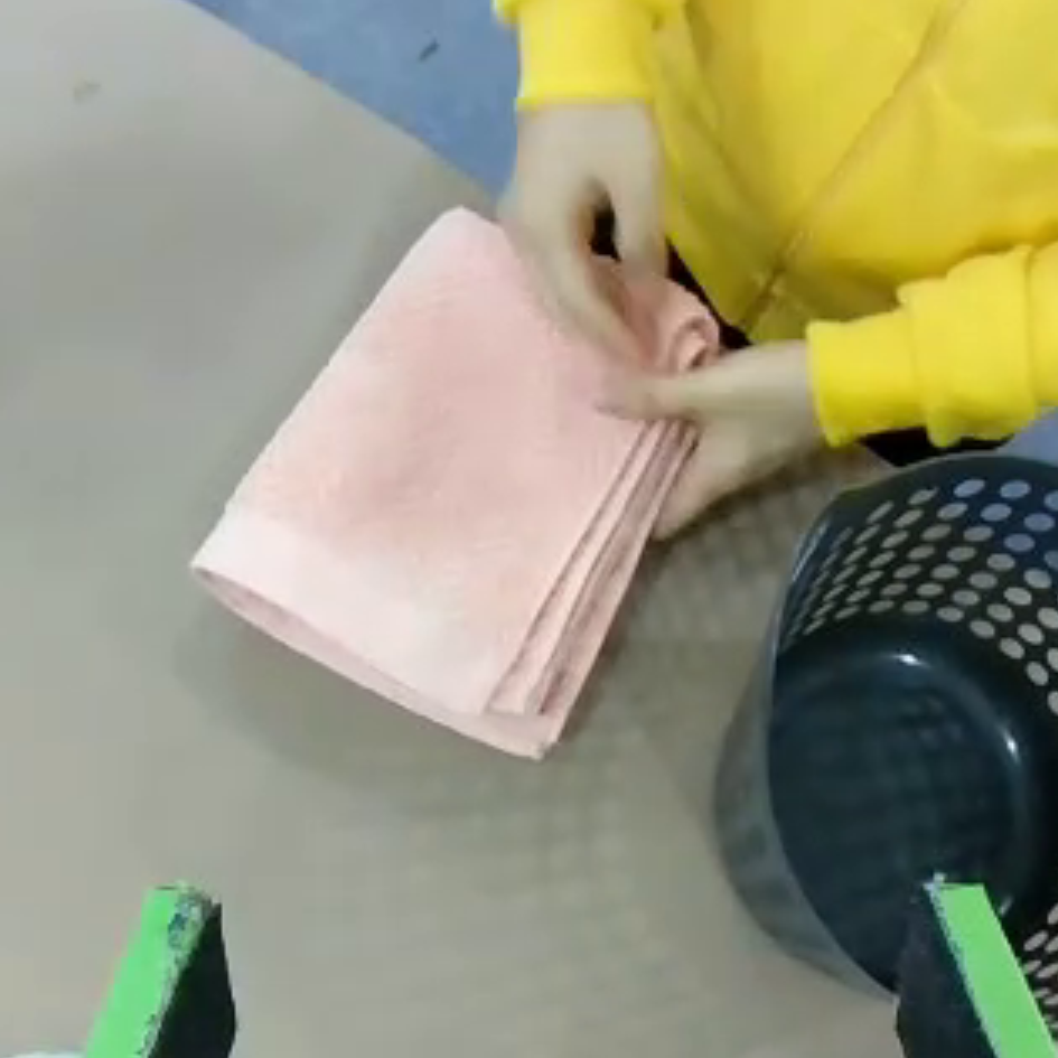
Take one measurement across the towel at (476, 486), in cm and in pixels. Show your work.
True size ≈ 19.3 cm
Endpoints: (311, 386), (629, 580)
Apparent size = sqrt((629 - 311)^2 + (580 - 386)^2) = 373 px
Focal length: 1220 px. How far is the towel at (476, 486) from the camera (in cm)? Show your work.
Distance from the camera = focal length * true size / apparent size = 1220 * 19.3 / 373 = 63.1 cm
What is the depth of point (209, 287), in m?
0.711
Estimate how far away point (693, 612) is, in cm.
66.7
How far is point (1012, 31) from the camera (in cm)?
45.5
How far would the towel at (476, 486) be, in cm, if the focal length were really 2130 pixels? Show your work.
Distance from the camera = focal length * true size / apparent size = 2130 * 19.3 / 373 = 110.2 cm
